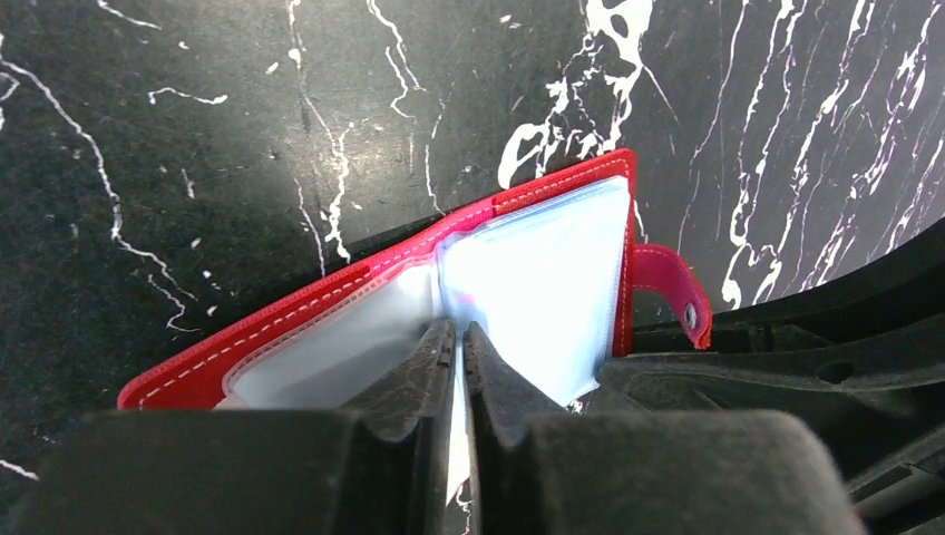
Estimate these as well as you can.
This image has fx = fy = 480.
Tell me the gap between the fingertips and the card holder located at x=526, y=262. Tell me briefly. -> Around 30 mm to the card holder located at x=526, y=262.
